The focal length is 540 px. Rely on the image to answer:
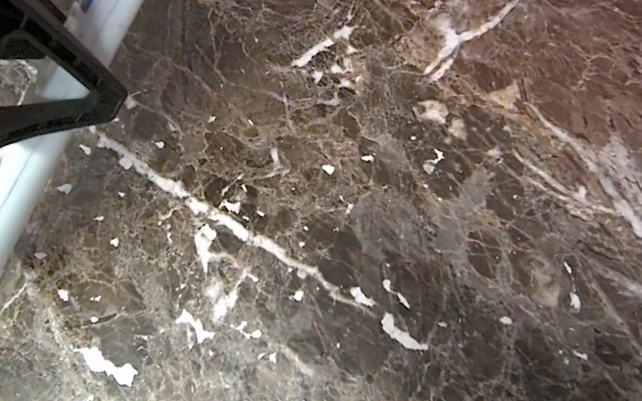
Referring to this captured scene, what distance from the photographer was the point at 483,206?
256mm

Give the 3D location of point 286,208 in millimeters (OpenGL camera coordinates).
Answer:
(-18, -3, -267)

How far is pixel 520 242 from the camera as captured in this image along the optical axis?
24.8cm

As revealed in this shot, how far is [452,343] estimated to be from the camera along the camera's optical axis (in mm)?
239

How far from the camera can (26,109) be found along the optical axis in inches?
7.28

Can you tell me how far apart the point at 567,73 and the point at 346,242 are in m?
0.135

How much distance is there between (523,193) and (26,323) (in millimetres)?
246

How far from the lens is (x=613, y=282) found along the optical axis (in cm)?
23.8

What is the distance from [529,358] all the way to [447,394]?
0.036 m

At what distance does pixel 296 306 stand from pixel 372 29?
0.480 ft

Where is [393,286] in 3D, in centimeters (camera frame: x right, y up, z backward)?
(3.1, -3.5, -24.9)

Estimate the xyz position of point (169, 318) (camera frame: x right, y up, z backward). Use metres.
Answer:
(-0.073, -0.051, -0.257)

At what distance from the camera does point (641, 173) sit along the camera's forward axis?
25.1 centimetres

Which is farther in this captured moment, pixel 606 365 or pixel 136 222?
pixel 136 222

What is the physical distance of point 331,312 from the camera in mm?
249

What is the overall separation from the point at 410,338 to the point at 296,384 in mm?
52

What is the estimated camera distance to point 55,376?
25.5 cm

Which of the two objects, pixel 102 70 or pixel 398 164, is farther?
pixel 398 164

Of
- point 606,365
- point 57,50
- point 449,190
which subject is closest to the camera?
point 57,50

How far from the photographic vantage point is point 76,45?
7.02 inches

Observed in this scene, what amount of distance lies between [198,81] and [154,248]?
0.301ft

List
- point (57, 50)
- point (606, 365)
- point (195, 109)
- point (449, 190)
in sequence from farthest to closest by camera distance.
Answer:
point (195, 109) > point (449, 190) > point (606, 365) > point (57, 50)

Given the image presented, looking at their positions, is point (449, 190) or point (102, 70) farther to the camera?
point (449, 190)
